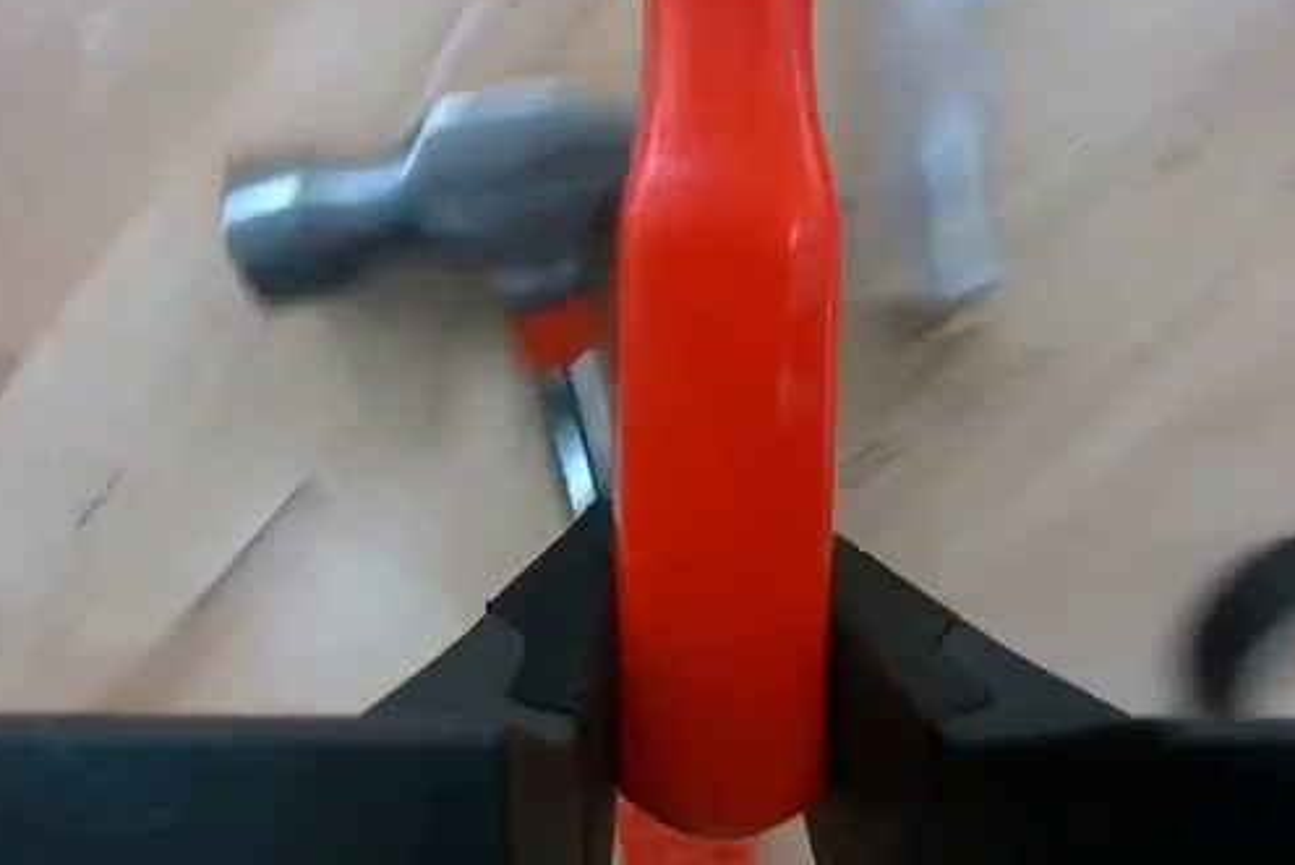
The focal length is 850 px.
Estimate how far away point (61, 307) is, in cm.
12.5
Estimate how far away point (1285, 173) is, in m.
0.117
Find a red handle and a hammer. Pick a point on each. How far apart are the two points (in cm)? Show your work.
Red handle: pixel (732, 223), depth ≈ 7.1 cm
Hammer: pixel (489, 202), depth ≈ 10.5 cm
Offset in the image plane ≈ 2.7 cm
Depth offset = 10.5 − 7.1 = 3.4 cm
Straight-line distance = √(offset in the image plane² + depth offset²) = √(2.7² + 3.4²) = 4.3 cm
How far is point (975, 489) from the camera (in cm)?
13.0
